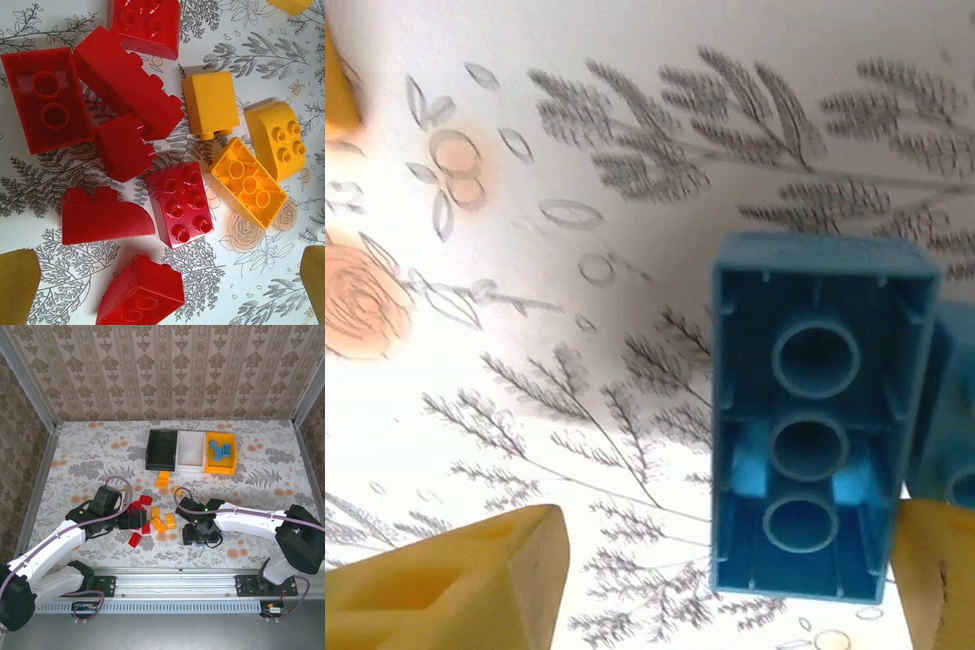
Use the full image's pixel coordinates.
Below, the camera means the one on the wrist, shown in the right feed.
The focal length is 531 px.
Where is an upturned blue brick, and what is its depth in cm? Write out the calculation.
Location: (817, 413)
Endpoints: (712, 408), (911, 426)
Apparent size = sqrt((911 - 712)^2 + (426 - 408)^2) = 200 px
True size ≈ 3.1 cm
Depth = focal length * true size / apparent size = 531 * 3.1 / 200 = 8.2 cm
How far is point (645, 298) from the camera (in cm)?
10.3
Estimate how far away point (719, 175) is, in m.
0.09
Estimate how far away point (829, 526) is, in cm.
9.4
